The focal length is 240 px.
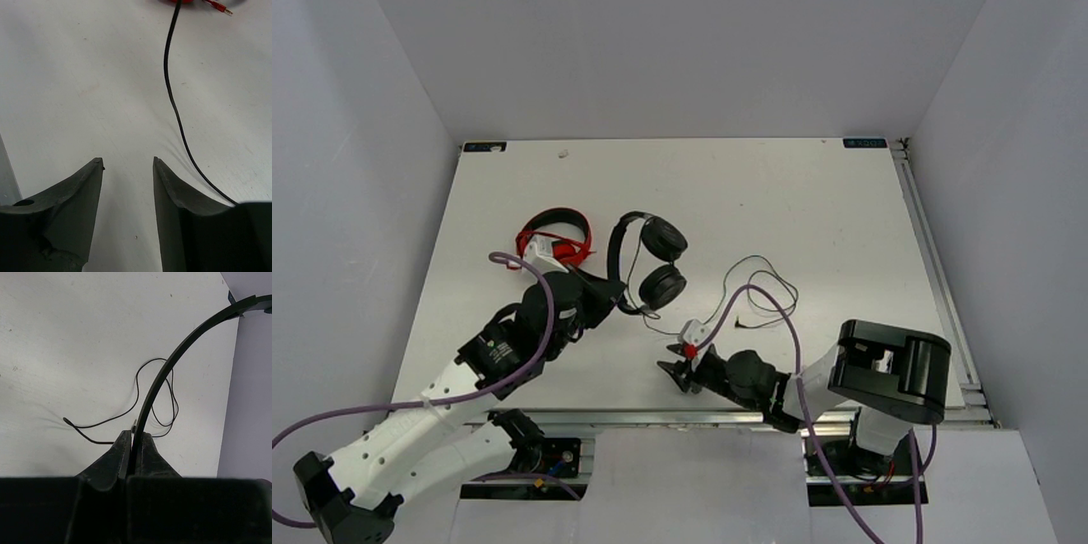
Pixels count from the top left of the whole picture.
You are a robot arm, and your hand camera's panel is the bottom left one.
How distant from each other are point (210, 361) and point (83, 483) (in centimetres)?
68.2

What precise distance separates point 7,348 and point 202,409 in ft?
1.642

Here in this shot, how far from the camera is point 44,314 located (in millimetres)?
317

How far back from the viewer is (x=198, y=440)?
637mm

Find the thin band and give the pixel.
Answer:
[183, 345]

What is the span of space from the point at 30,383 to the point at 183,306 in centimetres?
40.8

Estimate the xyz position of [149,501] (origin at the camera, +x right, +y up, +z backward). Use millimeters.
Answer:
(2, -13, -32)

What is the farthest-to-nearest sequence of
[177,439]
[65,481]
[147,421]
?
[177,439]
[147,421]
[65,481]

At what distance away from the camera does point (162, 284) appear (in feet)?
1.617

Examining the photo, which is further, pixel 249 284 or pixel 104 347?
pixel 249 284

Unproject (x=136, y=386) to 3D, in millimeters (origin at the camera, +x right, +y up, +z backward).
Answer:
(2, 42, -453)

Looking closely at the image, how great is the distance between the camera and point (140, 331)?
453mm

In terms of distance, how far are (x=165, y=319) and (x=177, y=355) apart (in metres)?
0.424

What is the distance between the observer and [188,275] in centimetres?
56.4

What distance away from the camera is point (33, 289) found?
0.999ft

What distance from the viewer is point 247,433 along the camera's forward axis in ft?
2.529

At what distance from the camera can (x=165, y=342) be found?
51.1 cm
